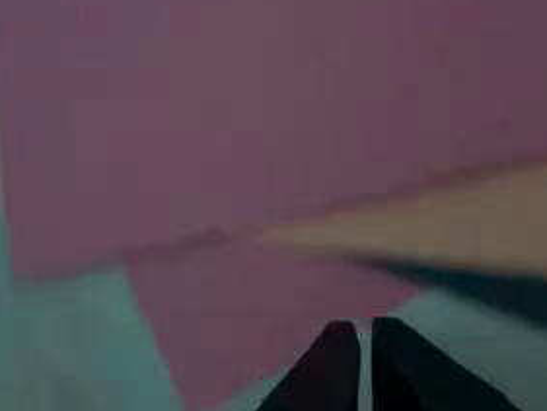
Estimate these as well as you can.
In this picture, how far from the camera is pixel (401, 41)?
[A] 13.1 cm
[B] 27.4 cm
[A]
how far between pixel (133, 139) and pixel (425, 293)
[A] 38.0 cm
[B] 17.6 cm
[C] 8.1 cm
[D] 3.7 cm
[C]
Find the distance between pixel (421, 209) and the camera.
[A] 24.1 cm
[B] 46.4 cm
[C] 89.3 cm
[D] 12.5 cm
[D]
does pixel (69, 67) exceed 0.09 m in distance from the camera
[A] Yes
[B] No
[A]
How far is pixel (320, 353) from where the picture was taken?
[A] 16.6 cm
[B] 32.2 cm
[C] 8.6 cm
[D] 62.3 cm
[C]
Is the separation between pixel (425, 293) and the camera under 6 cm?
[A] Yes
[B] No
[B]
